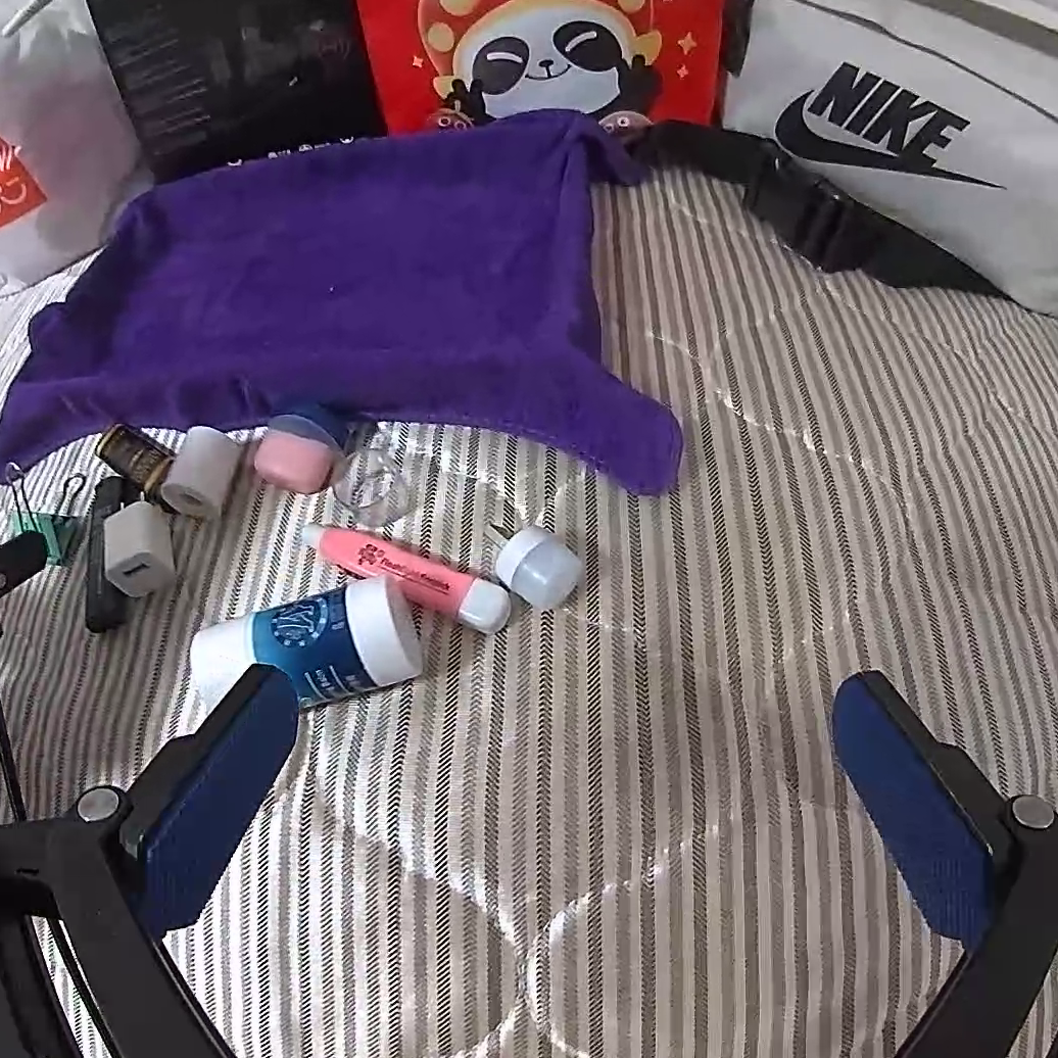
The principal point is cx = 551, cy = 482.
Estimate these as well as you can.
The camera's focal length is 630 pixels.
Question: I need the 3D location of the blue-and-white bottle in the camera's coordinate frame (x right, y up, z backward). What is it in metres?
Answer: (-0.076, -0.046, -0.179)

